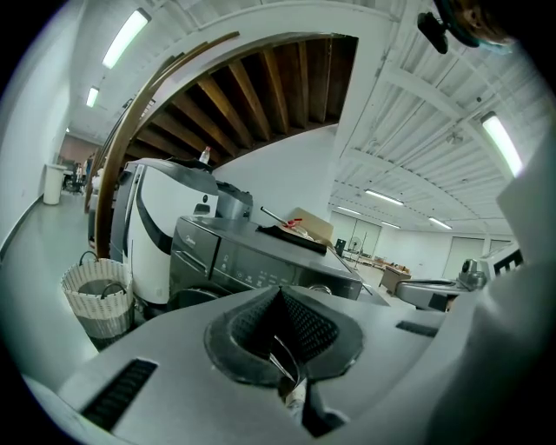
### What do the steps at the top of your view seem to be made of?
Brown wood

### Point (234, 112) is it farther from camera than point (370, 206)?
no

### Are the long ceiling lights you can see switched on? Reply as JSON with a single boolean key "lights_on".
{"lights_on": true}

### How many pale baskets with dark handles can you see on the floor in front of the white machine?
There is one basket.

